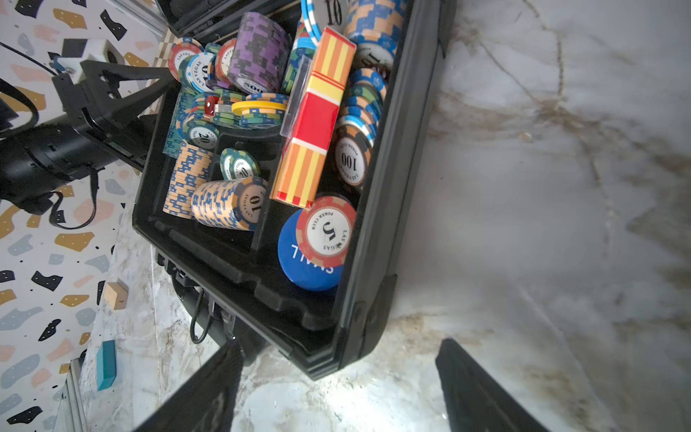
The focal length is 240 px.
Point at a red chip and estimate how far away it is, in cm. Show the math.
Position in the image: (325, 222)
Endpoints: (314, 263), (334, 195)
Size in the image = √((334 − 314)² + (263 − 195)²) = 71 px
Physical size ≈ 4.0 cm
Depth = focal length × physical size ÷ size in the image = 240 × 4.0 ÷ 71 = 13.5 cm
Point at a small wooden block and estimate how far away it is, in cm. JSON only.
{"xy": [113, 291], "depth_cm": 40.6}
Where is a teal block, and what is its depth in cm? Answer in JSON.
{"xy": [106, 371], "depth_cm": 37.1}
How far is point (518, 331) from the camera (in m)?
0.109
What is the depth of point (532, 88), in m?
0.121
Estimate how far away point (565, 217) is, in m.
0.106
